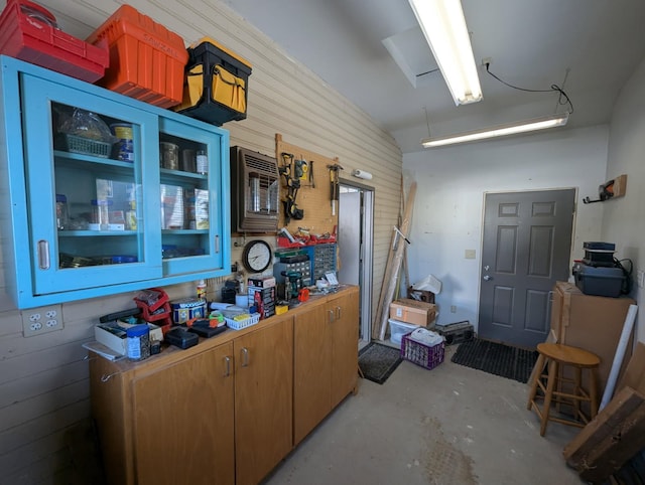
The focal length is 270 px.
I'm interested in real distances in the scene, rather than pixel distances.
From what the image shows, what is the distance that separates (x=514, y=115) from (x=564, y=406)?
311cm

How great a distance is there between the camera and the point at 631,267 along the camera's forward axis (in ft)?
7.34

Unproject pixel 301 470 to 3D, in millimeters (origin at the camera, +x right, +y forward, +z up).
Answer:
(-140, 1806, -1543)

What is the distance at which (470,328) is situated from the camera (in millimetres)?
3840

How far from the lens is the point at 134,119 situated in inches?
44.0

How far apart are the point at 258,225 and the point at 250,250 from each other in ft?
0.68

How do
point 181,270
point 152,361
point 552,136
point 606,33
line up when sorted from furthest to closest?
point 552,136 > point 606,33 > point 181,270 > point 152,361

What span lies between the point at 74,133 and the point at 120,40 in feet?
1.29

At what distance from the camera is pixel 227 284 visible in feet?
5.86

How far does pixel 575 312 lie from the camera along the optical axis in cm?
234

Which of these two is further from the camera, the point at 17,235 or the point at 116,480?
the point at 116,480

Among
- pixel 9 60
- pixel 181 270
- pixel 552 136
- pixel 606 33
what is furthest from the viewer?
pixel 552 136

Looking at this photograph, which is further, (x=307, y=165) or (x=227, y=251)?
(x=307, y=165)

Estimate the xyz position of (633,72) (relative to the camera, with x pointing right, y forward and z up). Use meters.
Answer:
(2.72, 2.34, 1.49)

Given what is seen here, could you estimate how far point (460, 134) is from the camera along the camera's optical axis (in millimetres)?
2945

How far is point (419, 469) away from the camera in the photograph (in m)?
1.82

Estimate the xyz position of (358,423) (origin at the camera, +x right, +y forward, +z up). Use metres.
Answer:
(0.30, 2.24, -1.51)

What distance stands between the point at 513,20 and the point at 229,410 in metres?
3.01

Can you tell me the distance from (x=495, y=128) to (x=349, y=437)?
318 centimetres

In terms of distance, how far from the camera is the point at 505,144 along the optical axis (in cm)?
372

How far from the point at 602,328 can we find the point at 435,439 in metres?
1.68

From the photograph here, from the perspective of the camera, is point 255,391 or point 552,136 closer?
point 255,391

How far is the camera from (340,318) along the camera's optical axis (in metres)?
2.27
